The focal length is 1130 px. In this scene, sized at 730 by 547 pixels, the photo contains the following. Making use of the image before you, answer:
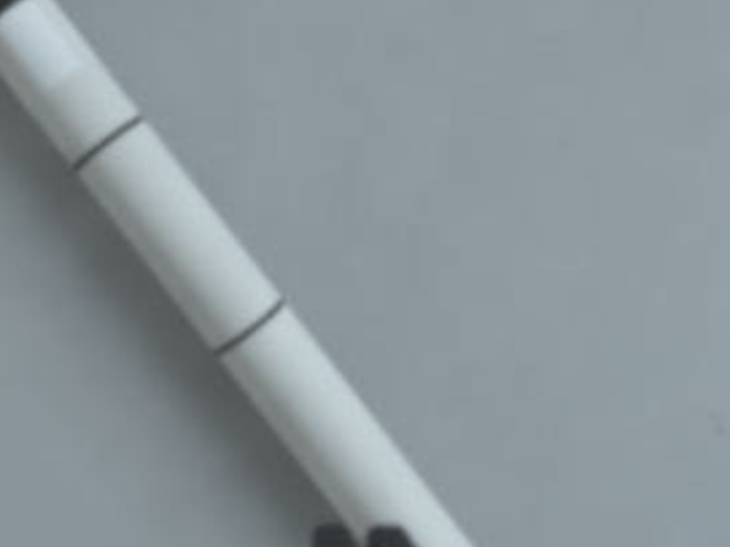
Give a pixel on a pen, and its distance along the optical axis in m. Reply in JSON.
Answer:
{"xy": [241, 311], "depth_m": 0.111}

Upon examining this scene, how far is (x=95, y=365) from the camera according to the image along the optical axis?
117 mm

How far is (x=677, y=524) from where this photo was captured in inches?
5.03

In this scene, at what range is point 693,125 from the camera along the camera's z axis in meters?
0.125

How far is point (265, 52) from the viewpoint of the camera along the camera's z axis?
11.8 cm

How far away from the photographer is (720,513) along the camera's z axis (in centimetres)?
12.8

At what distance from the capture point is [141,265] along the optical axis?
0.385 feet
